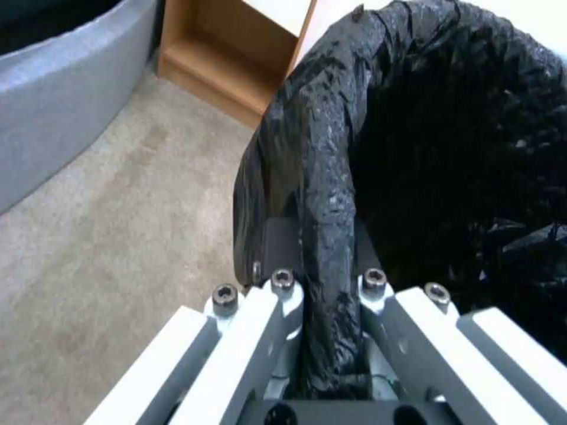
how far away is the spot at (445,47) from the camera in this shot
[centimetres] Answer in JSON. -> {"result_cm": 15.7}
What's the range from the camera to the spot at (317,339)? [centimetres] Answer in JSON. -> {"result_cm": 8.4}
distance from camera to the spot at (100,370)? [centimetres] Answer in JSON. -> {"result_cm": 42.4}
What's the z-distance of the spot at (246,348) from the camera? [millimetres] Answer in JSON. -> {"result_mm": 67}
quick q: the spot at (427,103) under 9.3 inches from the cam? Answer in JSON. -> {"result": true}
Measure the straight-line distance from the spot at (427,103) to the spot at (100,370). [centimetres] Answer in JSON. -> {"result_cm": 49.3}
